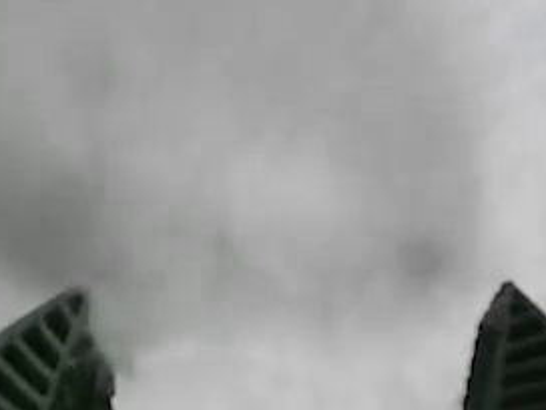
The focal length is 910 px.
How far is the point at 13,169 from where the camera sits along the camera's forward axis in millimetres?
126

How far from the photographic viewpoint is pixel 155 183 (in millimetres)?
131

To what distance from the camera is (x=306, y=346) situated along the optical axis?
145 millimetres

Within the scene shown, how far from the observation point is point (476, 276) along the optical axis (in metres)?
0.145

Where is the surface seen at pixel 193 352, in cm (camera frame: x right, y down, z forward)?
(-1.2, 2.3, 14.3)

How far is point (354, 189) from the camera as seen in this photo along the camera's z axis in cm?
13.6

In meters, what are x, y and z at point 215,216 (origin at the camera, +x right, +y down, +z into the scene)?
(-0.008, 0.002, 0.134)

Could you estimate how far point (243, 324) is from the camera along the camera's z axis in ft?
0.465

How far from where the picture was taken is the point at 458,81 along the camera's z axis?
0.432 ft

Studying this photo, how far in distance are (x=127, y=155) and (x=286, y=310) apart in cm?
3.5

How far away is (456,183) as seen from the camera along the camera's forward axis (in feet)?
0.453

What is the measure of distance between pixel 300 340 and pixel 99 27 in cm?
5.8

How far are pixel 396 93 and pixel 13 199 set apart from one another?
0.186 feet

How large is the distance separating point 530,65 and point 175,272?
5.9cm

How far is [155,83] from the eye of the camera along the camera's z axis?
4.91 inches

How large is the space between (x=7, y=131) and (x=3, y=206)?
0.011m

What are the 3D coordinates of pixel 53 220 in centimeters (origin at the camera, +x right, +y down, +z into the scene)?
(-3.2, 0.2, 13.0)

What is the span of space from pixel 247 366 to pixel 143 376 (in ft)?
0.054
